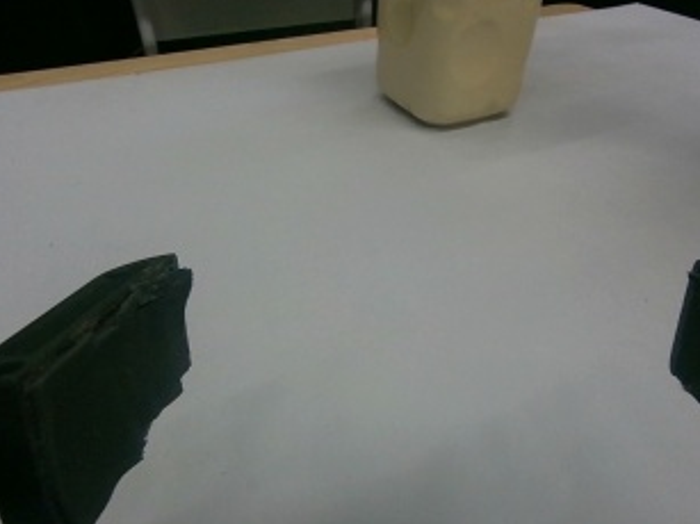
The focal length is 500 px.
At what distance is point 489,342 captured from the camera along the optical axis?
0.616 ft

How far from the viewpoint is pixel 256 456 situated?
0.507 ft

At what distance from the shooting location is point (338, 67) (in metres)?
0.41

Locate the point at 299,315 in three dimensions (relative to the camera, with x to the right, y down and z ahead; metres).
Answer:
(-0.019, 0.021, 0.198)

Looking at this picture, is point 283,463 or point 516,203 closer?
point 283,463

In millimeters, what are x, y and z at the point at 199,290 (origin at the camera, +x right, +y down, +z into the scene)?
(-62, 12, 209)

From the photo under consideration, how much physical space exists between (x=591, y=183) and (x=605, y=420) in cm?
16.0

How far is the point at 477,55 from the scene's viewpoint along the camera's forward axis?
0.29m

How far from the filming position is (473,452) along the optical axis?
154mm

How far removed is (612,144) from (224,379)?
28.0cm

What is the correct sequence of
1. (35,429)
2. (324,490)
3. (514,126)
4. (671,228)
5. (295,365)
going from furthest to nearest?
(514,126) → (671,228) → (295,365) → (324,490) → (35,429)

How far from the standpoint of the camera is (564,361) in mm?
181

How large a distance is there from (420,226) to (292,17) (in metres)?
1.73

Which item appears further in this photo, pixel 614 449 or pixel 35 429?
pixel 614 449

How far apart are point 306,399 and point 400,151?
179mm

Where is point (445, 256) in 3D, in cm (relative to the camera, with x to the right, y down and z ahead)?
(4.4, -0.3, 22.6)

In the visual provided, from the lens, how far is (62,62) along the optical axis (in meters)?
1.49

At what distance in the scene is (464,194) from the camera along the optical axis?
0.27 m

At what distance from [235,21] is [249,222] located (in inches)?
64.87

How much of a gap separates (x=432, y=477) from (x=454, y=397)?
0.03 meters

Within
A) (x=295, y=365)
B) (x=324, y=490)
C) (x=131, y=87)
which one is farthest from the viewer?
(x=131, y=87)

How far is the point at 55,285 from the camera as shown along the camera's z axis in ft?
0.69
